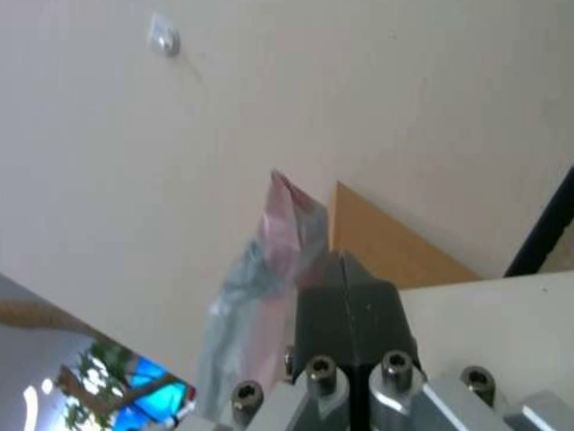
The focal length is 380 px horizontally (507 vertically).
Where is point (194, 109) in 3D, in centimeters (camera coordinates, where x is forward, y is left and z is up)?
(76.0, 17.7, 15.3)

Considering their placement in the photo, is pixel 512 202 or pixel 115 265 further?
pixel 115 265

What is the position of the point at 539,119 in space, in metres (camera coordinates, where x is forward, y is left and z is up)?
(0.678, -0.466, 0.133)

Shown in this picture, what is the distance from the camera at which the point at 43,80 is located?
2.573 feet

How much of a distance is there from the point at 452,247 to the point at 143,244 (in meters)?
0.664

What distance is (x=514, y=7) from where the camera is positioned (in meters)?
0.632

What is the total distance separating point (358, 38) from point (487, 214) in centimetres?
36.4

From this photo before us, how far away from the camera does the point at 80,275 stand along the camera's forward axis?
916 mm

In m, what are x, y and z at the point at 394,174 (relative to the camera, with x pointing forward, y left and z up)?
(0.742, -0.210, 0.060)

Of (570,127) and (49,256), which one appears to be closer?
(570,127)

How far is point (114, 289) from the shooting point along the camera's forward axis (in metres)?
0.914

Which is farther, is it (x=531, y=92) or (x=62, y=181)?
(x=62, y=181)

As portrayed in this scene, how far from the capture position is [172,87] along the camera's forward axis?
753 mm

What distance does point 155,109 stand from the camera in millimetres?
771

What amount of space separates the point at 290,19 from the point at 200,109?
21.5 centimetres

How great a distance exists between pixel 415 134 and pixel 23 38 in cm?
75.2

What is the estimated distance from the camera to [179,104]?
76.1cm

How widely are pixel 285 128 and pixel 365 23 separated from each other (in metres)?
0.201

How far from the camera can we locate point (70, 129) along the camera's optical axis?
0.809 metres

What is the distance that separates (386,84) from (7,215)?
2.768ft

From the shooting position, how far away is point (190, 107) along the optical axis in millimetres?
759
